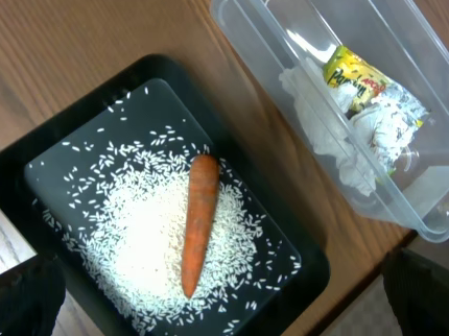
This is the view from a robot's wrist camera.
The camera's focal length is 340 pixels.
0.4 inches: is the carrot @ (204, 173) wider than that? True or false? true
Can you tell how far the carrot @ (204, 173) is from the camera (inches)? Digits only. 12.2
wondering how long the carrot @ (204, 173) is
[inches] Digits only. 5.0
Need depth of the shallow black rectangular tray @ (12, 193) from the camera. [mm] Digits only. 289
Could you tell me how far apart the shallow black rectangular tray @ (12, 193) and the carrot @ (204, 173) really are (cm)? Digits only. 16.6
